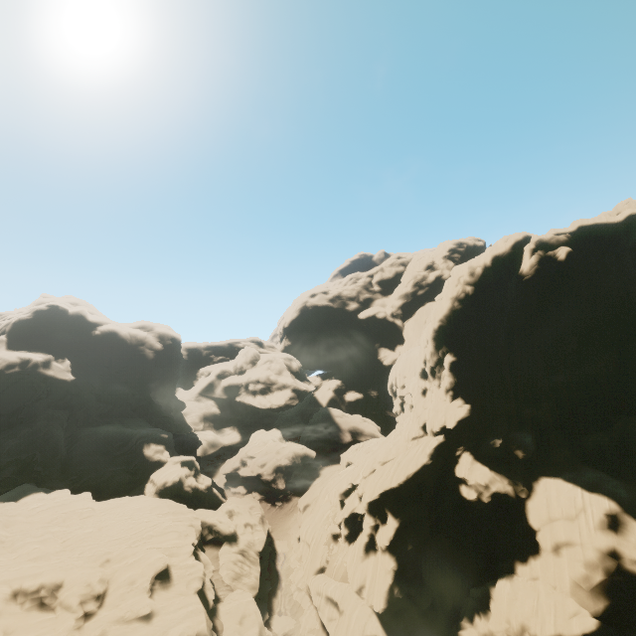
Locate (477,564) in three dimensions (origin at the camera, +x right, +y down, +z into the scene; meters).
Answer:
(14.57, 22.56, 29.05)

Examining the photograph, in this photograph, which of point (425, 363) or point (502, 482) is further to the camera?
point (425, 363)

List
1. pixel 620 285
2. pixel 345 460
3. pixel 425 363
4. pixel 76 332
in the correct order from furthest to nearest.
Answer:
pixel 76 332 > pixel 345 460 > pixel 425 363 > pixel 620 285

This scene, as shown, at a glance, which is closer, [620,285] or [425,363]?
[620,285]

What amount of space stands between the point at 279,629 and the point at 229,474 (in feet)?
109

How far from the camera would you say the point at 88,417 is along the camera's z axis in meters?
56.7

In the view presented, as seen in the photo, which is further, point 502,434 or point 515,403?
point 515,403

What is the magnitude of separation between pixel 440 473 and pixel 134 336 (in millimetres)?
69232

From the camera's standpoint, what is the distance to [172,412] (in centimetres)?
7156

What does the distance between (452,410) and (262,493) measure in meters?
41.8

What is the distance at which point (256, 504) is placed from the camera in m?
52.0

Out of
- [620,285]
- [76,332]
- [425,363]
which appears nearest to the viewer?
[620,285]

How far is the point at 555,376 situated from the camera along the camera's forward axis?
35625mm

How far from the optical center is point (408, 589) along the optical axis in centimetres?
2962

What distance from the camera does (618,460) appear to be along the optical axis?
2891cm

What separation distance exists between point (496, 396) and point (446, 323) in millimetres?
9776

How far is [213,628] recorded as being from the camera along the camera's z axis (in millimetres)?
29234

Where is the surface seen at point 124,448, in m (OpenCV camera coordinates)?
(-32.40, 21.91, 53.31)

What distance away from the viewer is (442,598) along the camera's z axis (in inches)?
1110

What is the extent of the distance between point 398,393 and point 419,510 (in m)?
27.6

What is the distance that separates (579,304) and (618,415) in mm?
12094

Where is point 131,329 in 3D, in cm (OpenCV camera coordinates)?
(-4398, 270, 7506)

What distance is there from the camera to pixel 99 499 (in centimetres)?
4647
